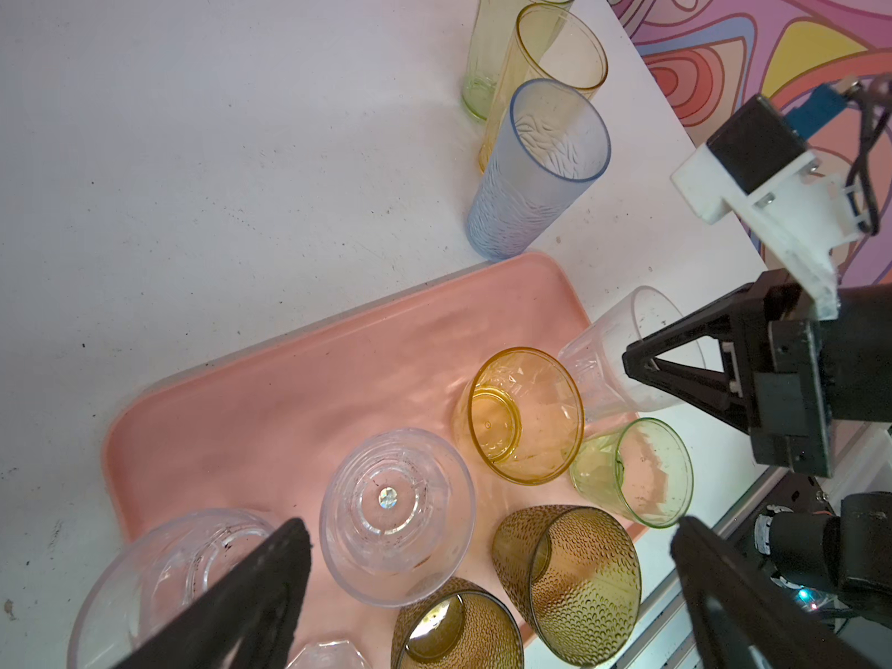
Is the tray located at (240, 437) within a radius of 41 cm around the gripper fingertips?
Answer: Yes.
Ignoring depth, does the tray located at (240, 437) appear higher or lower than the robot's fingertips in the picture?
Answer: Higher.
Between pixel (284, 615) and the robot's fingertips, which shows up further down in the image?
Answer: Pixel (284, 615).
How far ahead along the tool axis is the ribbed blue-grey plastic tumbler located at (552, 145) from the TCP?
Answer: 290 mm.
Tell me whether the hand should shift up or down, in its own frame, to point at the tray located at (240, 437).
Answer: Down.
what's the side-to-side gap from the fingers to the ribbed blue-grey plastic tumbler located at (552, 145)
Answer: Right 54 mm.
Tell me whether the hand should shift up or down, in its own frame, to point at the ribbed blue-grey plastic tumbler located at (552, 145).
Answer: Up.
